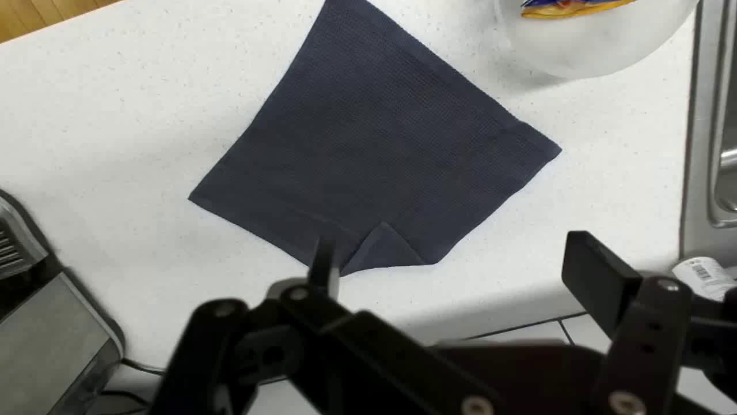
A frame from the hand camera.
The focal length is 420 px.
At which pixel can you see the grey towel, and how far away, in mm?
[374, 144], 548 millimetres

distance camera the counter at [115, 115]
A rough figure will do.
524 millimetres

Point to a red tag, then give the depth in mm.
I can't answer that: there isn't a red tag in the photo.

